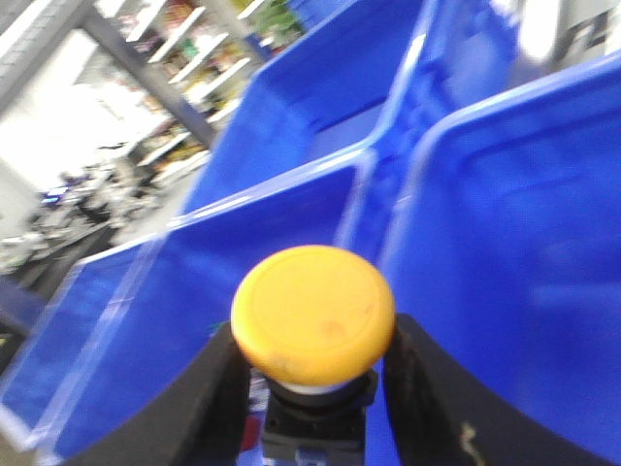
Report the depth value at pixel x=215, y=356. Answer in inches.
I'd say 3.7 inches.
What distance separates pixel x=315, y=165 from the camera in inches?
Approximately 17.6 inches.
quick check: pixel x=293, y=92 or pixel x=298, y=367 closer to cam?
Pixel x=298, y=367, by the look of it.
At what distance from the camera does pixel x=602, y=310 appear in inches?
It's about 13.5 inches away.
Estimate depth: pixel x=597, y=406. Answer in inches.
Roughly 12.3 inches.
